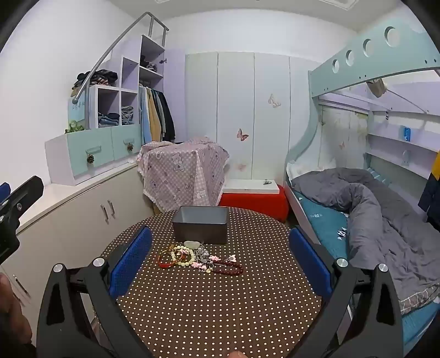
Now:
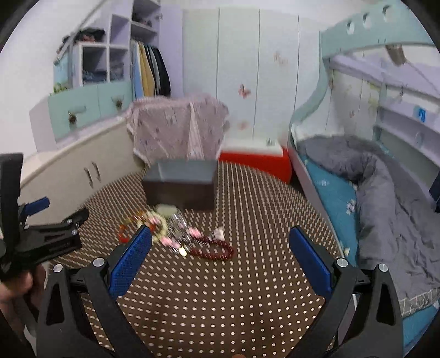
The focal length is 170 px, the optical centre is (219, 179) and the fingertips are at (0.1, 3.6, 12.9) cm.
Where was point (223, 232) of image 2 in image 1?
[235, 257]
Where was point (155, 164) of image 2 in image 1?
[179, 209]
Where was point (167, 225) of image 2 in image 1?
[194, 254]
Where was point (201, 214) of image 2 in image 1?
[218, 247]
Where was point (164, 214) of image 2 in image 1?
[191, 247]
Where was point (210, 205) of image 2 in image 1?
[224, 240]
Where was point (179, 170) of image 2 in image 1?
[198, 214]
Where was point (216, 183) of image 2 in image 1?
[227, 224]
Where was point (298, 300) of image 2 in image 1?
[296, 308]
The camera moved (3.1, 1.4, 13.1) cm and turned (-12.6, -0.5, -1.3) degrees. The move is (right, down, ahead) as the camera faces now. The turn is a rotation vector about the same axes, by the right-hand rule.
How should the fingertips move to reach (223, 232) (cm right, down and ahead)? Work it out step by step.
Same point in image 1: (235, 257)
Lens distortion: too large to triangulate
Depth by eye ≈ 27.8 cm
Right of the camera ≈ 0.7 cm
Down from the camera ≈ 8.9 cm
Offset = (right, down, depth) − fingertips = (0.7, 8.9, 27.8) − (0.1, 3.6, 12.9) = (0.6, 5.3, 14.9) cm
Is that point where the fingertips would close? no
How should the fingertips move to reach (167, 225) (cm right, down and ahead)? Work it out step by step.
Same point in image 1: (194, 254)
Lens distortion: small
With the camera's turn undone = (194, 254) rotated by (12.6, 0.5, 1.3) degrees = (196, 212)
Disparity in x = 196 − 167 = 29 px
Pixels from centre = 196 − 219 = -23 px
Depth = (focal length × move right − pixels from centre × move ahead) ÷ disparity = (170 × 3.1 − (-23) × 13.1) ÷ 29 = (527 − (-301.3)) ÷ 29 = 828.3 ÷ 29 = 28.6 cm
Right of the camera ≈ -9.2 cm
Down from the camera ≈ 8.2 cm
Offset = (right, down, depth) − fingertips = (-9.2, 8.2, 28.6) − (0.1, 3.6, 12.9) = (-9.3, 4.6, 15.7) cm
Is that point where the fingertips would close? no
